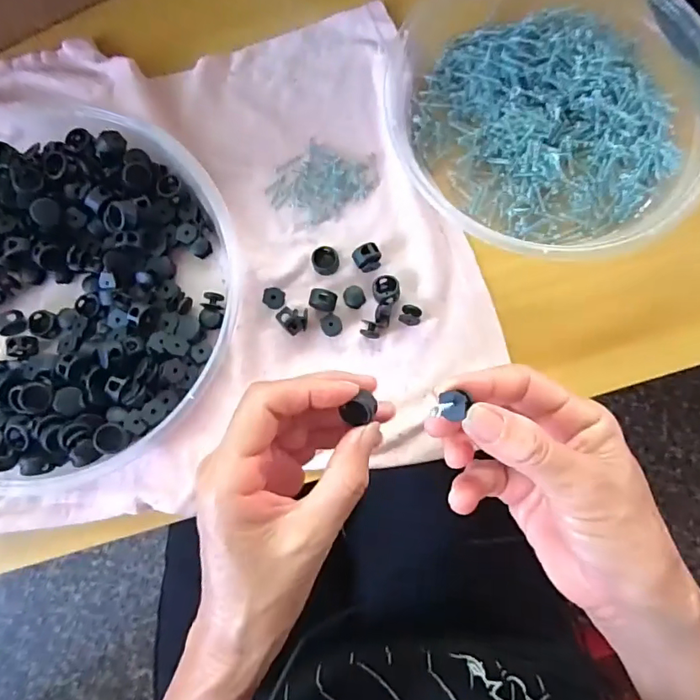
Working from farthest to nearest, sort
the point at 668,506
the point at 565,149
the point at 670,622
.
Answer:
the point at 668,506
the point at 565,149
the point at 670,622

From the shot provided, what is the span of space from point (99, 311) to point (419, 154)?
232 mm

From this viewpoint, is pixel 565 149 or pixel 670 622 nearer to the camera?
pixel 670 622

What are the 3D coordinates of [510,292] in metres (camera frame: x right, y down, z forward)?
(0.104, -0.037, 0.327)

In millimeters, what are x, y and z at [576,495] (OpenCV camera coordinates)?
(94, 60, 209)

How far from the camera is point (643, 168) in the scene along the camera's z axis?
325 millimetres

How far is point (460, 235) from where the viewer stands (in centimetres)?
32.4

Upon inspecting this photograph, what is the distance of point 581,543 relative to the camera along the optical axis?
0.22 metres

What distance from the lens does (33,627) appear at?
796mm

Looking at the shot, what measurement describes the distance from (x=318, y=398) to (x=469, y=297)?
140 millimetres

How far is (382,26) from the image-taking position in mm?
355

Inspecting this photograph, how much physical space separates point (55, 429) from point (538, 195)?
321 millimetres

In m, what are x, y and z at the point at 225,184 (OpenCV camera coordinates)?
(-0.082, -0.109, 0.336)

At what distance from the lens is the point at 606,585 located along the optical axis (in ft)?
0.72

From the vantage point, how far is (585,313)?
12.85 inches

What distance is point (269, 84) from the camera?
349mm

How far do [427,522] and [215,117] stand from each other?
0.36 metres

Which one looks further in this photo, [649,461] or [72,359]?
[649,461]

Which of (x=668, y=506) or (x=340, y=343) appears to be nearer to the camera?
(x=340, y=343)

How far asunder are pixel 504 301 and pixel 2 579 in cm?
91.6

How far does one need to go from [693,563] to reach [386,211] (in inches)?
32.37

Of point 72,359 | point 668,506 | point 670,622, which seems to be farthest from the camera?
point 668,506

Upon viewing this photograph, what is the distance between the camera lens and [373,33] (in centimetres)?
35.4
